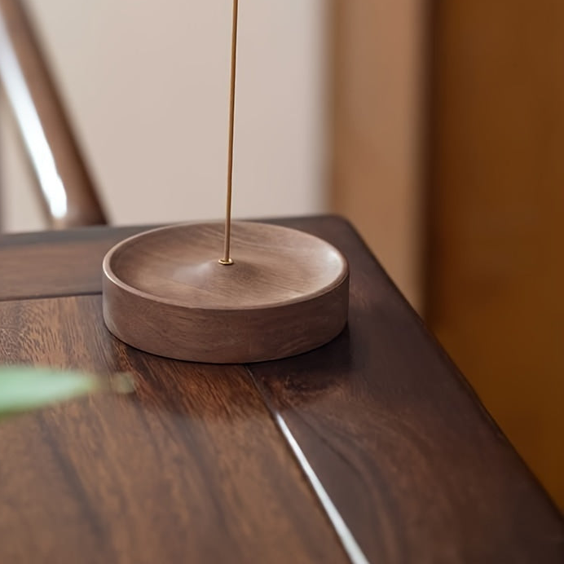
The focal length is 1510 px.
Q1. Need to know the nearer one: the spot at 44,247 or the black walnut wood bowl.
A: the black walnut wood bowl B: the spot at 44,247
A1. A

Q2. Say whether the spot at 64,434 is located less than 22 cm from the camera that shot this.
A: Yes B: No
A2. B

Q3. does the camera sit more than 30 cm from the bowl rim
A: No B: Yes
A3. B

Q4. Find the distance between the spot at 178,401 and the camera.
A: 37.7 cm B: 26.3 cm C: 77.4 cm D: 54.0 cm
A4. D

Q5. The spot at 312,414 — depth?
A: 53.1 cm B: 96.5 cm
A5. A

